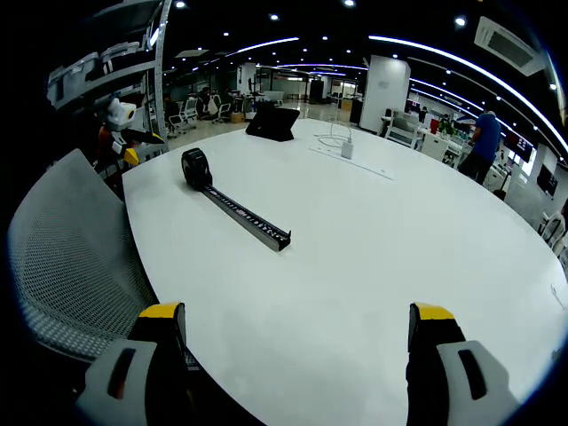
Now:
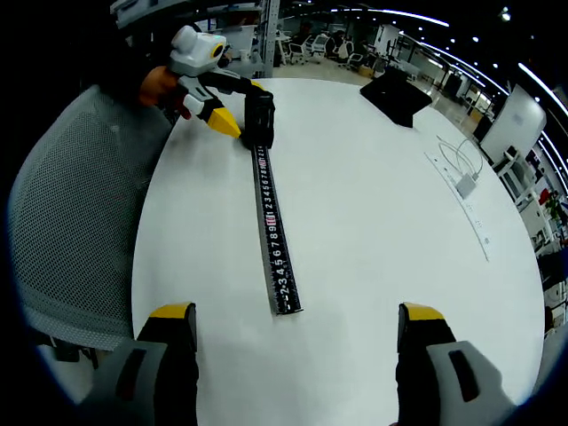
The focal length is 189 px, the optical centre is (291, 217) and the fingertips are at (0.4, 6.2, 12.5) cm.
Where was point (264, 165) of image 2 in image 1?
[217, 194]
